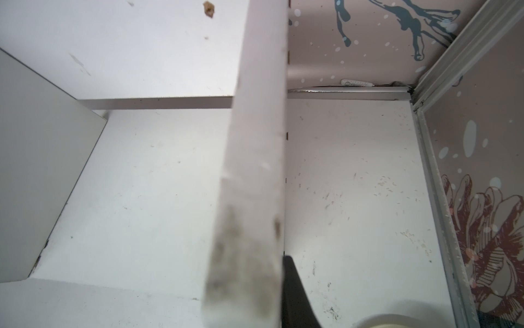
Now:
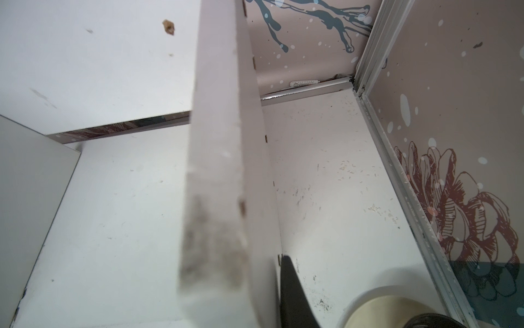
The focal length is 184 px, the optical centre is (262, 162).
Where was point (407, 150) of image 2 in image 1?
[458, 182]
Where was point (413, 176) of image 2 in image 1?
[457, 211]
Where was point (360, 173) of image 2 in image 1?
[399, 194]
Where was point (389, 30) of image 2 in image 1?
[476, 44]
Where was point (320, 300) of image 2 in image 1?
[331, 308]
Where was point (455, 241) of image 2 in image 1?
[492, 293]
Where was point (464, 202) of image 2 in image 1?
[518, 258]
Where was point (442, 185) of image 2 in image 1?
[494, 231]
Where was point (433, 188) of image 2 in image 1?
[481, 231]
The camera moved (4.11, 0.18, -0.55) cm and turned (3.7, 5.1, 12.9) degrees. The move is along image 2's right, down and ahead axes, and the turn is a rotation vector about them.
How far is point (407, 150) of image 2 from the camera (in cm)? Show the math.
Match in image 1: (458, 182)
Lens distortion: small
Without the rotation = (458, 182) rotated by (-3.7, -5.1, -12.9) degrees = (427, 153)
Shift in x = 427 - 407 = 20 px
Pixels from centre = 427 - 262 = 165 px
Depth = (focal length * move right - pixels from centre * move ahead) / shift = (184 * 4.11 - 165 * (-0.55)) / 20 = (756.24 - (-90.75)) / 20 = 846.99 / 20 = 42.3 cm
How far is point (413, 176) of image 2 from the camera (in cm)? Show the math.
Match in image 1: (457, 211)
Lens distortion: small
Without the rotation = (457, 211) rotated by (-3.7, -5.1, -12.9) degrees = (434, 179)
Shift in x = 434 - 413 = 21 px
Pixels from centre = 434 - 262 = 172 px
Depth = (focal length * move right - pixels from centre * move ahead) / shift = (184 * 4.11 - 172 * (-0.55)) / 21 = (756.24 - (-94.6)) / 21 = 850.84 / 21 = 40.5 cm
